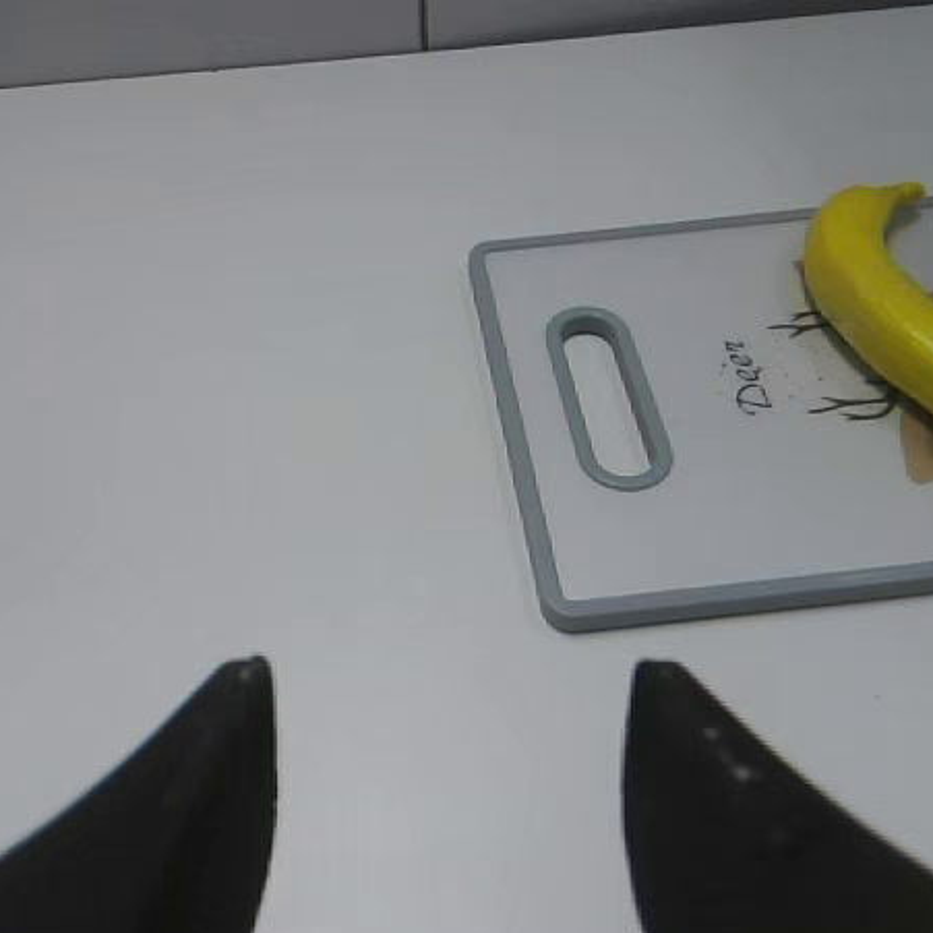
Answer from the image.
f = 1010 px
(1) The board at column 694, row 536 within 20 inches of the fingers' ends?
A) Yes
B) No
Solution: A
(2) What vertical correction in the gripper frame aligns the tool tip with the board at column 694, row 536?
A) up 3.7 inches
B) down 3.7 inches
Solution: B
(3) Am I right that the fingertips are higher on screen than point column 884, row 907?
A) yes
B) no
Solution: A
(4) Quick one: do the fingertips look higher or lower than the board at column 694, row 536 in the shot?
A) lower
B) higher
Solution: A
